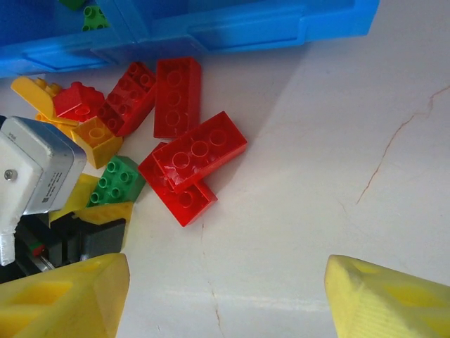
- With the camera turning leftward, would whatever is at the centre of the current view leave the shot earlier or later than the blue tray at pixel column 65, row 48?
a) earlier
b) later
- a)
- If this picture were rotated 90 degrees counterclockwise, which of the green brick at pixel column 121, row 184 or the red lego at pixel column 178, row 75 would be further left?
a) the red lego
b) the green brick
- a)
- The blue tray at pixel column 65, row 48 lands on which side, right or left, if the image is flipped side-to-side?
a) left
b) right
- b)
